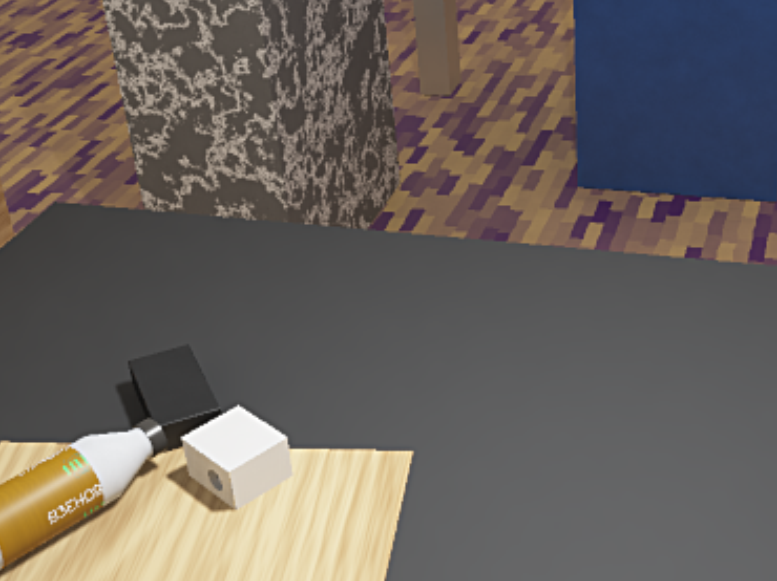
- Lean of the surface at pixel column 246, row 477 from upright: 1°
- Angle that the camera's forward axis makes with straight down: 59°
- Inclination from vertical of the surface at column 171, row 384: 90°
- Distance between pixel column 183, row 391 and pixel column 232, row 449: 114 mm
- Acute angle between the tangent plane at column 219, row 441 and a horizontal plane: 0°
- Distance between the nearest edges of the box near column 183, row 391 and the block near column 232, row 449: 22 mm
